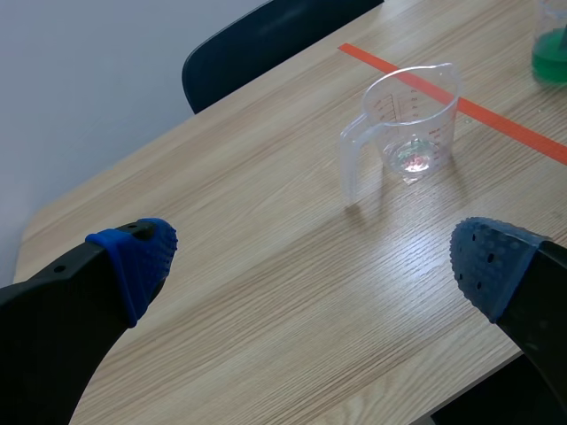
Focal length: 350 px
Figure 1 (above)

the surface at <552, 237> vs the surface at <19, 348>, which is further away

surface at <552, 237>

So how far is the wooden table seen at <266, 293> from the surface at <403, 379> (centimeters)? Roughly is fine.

15

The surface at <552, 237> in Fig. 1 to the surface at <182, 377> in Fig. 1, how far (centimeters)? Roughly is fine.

35

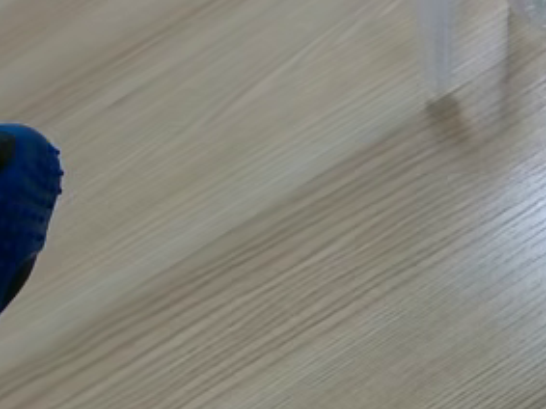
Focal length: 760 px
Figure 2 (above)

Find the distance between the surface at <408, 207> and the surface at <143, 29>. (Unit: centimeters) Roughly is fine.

25

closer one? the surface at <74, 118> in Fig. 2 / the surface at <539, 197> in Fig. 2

surface at <539, 197> in Fig. 2

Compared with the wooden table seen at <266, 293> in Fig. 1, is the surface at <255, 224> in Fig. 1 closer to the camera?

no

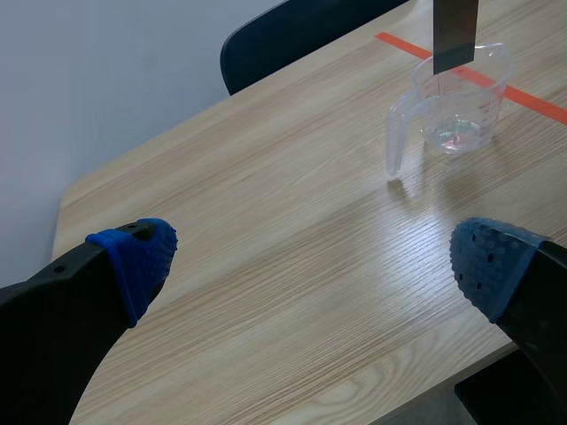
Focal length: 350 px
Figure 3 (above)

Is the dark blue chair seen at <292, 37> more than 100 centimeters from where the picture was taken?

no

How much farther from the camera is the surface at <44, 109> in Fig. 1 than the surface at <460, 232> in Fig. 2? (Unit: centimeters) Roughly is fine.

30

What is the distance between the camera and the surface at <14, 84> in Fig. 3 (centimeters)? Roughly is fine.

56

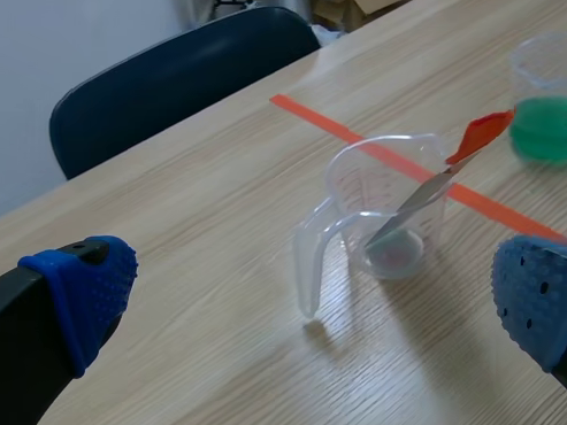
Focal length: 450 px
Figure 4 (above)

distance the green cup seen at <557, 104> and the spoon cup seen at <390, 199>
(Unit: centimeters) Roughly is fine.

16

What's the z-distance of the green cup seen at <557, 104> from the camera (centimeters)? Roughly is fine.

38

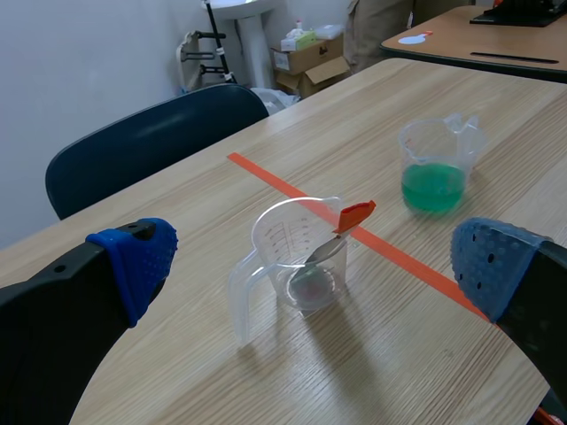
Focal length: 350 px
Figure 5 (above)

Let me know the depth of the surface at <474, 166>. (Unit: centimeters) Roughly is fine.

49

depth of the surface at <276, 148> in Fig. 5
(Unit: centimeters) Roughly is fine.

61

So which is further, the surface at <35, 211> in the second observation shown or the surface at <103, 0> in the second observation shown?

surface at <103, 0> in the second observation shown

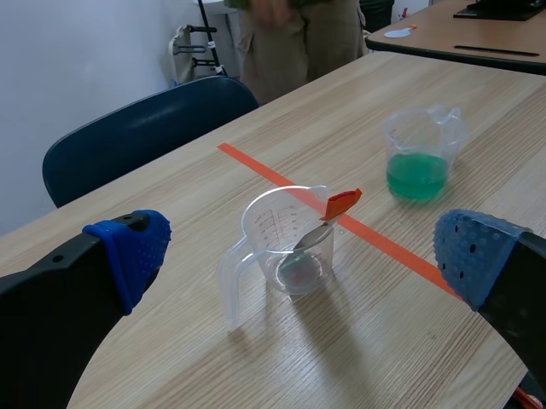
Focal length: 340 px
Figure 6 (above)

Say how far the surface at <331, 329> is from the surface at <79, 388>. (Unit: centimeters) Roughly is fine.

25

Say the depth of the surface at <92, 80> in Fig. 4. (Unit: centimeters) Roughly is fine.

62

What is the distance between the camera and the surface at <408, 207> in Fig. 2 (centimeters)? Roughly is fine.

35

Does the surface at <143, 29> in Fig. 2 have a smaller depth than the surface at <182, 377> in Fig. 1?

no

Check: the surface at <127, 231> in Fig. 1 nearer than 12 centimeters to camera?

yes

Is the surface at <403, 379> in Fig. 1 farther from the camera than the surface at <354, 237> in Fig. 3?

no

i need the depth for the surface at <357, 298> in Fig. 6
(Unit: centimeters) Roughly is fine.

34

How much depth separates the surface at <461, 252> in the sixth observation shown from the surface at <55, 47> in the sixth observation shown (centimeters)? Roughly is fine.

94

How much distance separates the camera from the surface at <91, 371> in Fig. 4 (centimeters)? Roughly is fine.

36

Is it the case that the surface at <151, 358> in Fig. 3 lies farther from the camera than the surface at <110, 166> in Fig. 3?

no

